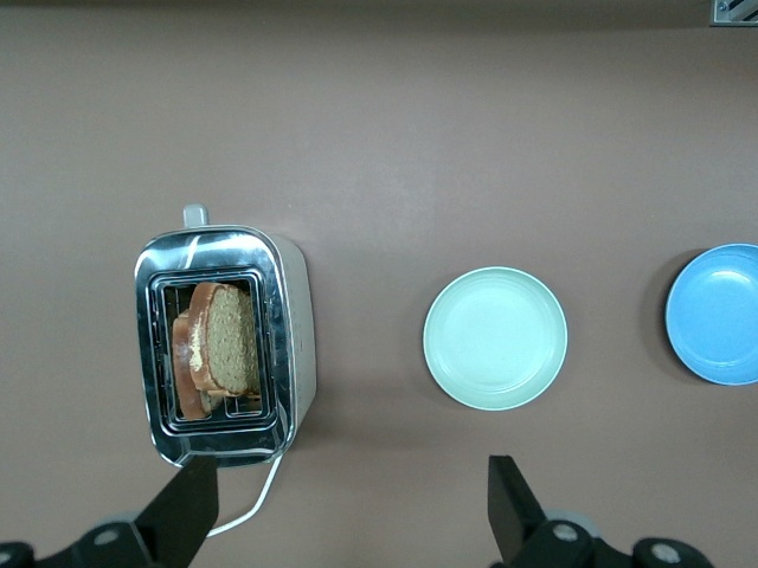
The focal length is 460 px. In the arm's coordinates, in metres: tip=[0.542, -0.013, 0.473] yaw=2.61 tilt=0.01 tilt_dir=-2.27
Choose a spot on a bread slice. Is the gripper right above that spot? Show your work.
Bread slice: at (222, 322)
Going straight down, the gripper lands at: (375, 308)
Error right in the image: about -0.143 m
Error up in the image: about 0.014 m, ignoring height (the point only appears below the landing spot because of the viewpoint)
Image right, in the arm's axes = (cos(yaw), sin(yaw)) = (cos(2.61), sin(2.61)) = (-0.862, 0.507)
Image up, in the arm's axes = (-sin(yaw), cos(yaw)) = (-0.507, -0.862)
Move = error right * image right + error up * image up = -0.143 * (-0.862, 0.507) + 0.014 * (-0.507, -0.862) = (0.116, -0.085) m
Target = tip + move = (0.542, -0.013) + (0.116, -0.085) = (0.658, -0.098) m
Distance to move = sqrt(0.116^2 + (-0.085)^2) = 0.144 m
Lined up (within 0.02 m)? 0.144 >= 0.02, so no
